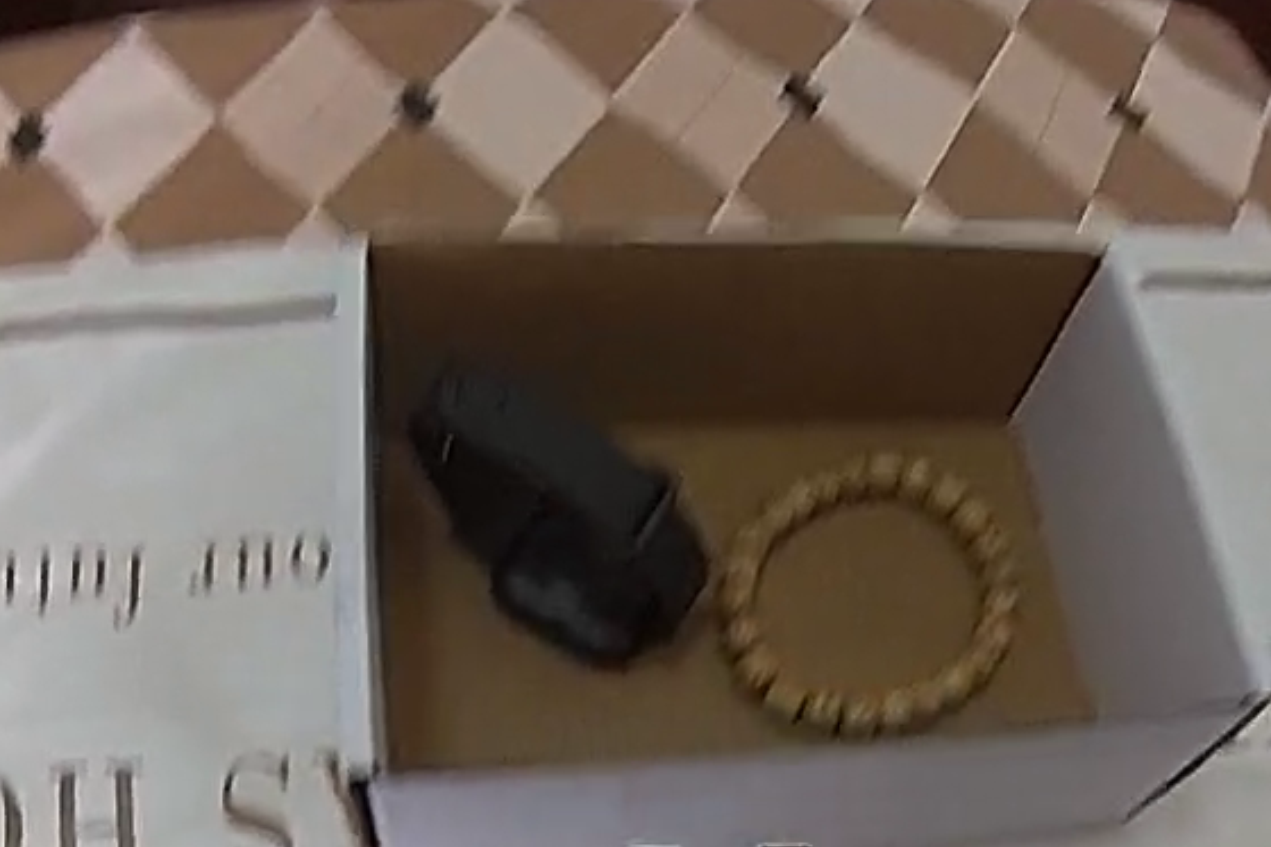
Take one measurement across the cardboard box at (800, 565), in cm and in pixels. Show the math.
True size ≈ 19.5 cm
Edges: (371, 565), (1219, 565)
Size in pixels = 1219 − 371 = 848 px
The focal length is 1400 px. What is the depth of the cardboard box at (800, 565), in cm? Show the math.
Distance from the camera = focal length × true size ÷ size in pixels = 1400 × 19.5 ÷ 848 = 32.2 cm
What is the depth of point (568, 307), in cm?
31.4
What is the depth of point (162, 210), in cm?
37.1
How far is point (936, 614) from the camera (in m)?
0.34
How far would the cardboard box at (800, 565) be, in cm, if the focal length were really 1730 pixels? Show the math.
Distance from the camera = focal length × true size ÷ size in pixels = 1730 × 19.5 ÷ 848 = 39.8 cm
